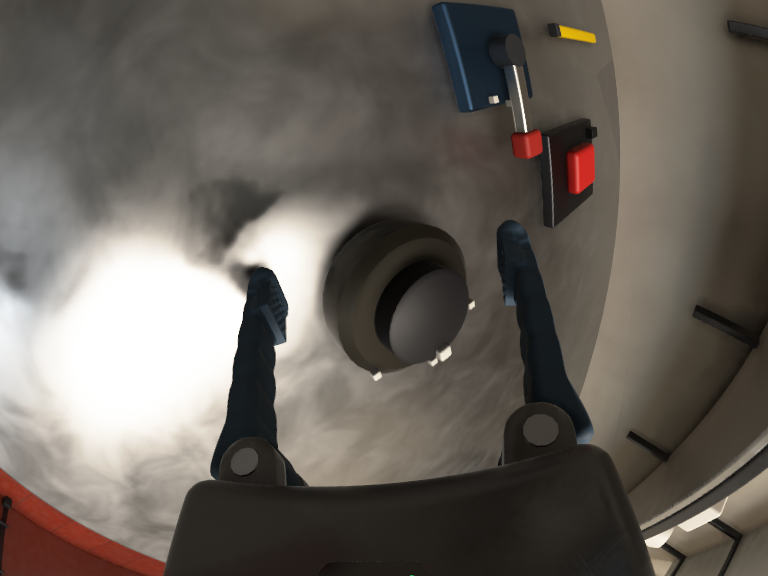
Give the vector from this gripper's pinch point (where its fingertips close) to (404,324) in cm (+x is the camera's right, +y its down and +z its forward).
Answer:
(1.0, 3.3, 0.4)

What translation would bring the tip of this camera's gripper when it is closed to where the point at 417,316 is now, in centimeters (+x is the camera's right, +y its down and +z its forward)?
(1.8, 2.9, 0.8)

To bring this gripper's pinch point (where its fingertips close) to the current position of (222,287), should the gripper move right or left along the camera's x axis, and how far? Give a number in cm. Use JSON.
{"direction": "left", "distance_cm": 9.4}

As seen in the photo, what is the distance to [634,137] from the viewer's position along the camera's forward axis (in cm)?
49.5

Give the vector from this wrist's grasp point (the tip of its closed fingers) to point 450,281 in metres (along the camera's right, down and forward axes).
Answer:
(0.039, 0.008, 0.013)

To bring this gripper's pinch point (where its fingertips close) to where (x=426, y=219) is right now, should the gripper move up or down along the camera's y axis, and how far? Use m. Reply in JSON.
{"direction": "up", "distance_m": 0.039}

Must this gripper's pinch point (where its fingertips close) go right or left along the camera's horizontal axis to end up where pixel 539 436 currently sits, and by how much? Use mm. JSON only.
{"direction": "right", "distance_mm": 35}

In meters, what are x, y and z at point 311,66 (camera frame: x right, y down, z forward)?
(-0.041, -0.126, 0.145)

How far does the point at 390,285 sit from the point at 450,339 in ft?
0.20

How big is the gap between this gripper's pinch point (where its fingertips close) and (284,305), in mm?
64

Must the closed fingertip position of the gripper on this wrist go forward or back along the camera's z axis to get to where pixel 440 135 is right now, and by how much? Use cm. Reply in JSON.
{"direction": "forward", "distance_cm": 3.4}

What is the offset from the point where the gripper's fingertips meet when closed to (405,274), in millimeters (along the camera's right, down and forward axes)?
(11, 4, 8)

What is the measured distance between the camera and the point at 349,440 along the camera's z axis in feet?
0.90

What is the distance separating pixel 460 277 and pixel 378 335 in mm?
63

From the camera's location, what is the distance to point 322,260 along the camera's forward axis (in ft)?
0.64

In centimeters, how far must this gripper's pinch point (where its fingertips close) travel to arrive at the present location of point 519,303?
8.0

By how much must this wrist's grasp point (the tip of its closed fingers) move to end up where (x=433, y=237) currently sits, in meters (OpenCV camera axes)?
(0.030, -0.020, 0.019)

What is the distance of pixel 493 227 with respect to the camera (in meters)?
0.28

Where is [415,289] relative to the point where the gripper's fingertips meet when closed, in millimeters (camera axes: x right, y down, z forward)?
(16, 13, -1)

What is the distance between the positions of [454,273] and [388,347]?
0.200 ft
